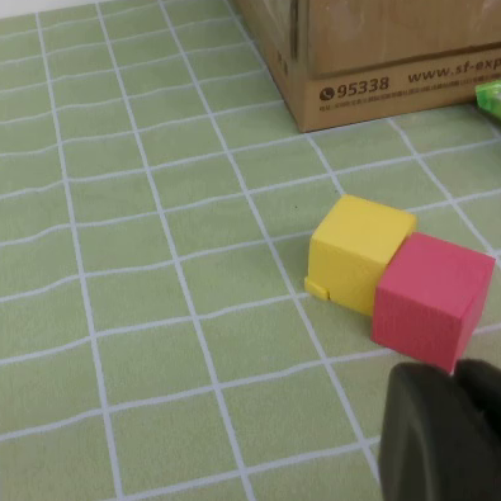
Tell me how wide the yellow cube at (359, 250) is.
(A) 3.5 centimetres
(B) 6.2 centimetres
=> A
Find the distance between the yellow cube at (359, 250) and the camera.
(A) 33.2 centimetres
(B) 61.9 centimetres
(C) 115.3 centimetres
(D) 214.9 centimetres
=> A
